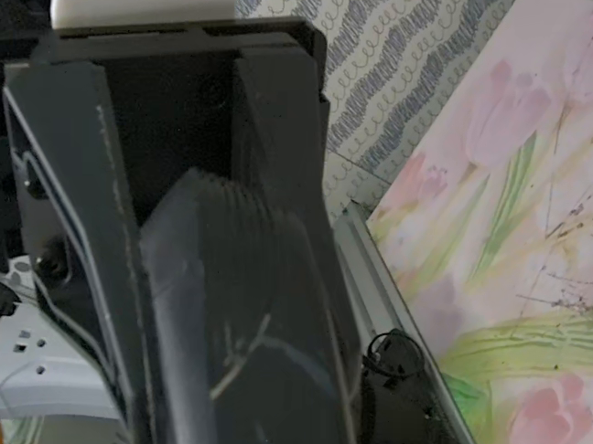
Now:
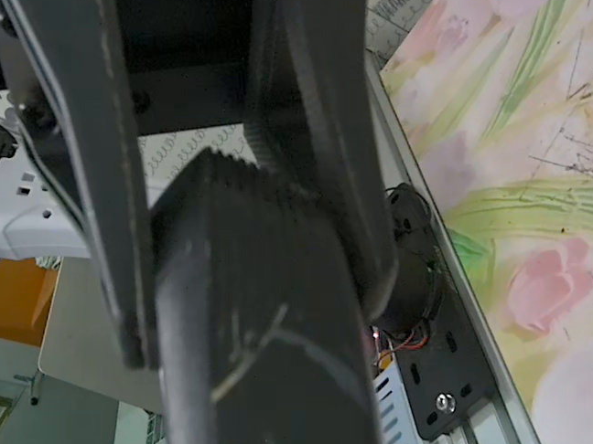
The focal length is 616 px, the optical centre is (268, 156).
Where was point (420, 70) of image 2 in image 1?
[405, 218]
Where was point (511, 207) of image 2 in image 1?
[503, 347]
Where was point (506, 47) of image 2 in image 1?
[484, 193]
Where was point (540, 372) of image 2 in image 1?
out of view
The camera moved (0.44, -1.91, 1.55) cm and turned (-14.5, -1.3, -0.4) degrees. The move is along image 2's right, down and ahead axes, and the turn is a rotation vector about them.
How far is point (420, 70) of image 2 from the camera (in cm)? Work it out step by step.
In image 1: (405, 218)
Lens distortion: small
Without the rotation = (405, 218) rotated by (14.5, 1.3, 0.4) degrees = (421, 62)
Disparity in y = 62 − 70 = -8 px, too small to triangulate
Depth by eye ≈ 60.8 cm
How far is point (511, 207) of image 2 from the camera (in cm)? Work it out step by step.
In image 1: (503, 347)
Lens distortion: small, but non-square pixels can throw off triangulation
Depth by eye ≈ 45.0 cm
